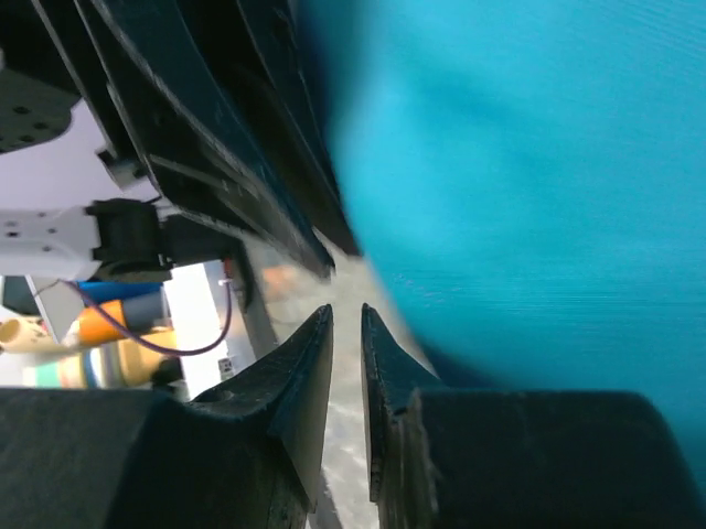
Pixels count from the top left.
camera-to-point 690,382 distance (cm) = 7.3
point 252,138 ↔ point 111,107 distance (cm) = 6.3
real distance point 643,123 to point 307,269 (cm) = 11.3
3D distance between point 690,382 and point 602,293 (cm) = 2.1
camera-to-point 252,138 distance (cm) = 14.1
